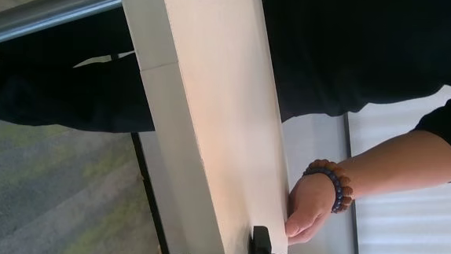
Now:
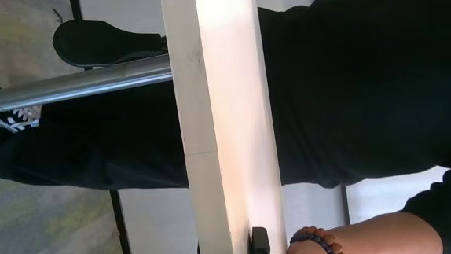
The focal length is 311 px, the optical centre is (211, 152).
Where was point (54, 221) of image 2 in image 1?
[89, 165]
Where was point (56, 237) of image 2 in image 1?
[92, 179]
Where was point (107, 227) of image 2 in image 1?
[132, 172]
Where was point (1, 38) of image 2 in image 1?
out of view
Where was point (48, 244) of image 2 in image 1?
[86, 184]
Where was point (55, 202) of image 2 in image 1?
[88, 149]
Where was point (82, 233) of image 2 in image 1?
[113, 176]
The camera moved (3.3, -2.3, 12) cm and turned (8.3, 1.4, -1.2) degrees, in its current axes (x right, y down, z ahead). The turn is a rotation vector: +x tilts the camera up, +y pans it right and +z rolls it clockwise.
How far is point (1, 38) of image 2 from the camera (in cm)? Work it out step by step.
In image 1: out of view, so can't triangulate
Depth by eye ≈ 96.8 cm
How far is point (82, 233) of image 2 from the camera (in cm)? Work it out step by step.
In image 1: (113, 176)
Lens distortion: small
With the camera's turn undone = (113, 176) rotated by (-8.3, -1.4, 1.2) degrees = (101, 220)
Shift in x = 101 − 82 = 19 px
Pixels from centre = 101 − 211 = -110 px
Depth = (focal length × move right − pixels from centre × move ahead) / shift = (311 × 3.3 − (-110) × 12) / 19 = (1026.3 − (-1320)) / 19 = 2346.3 / 19 = 123.5 cm
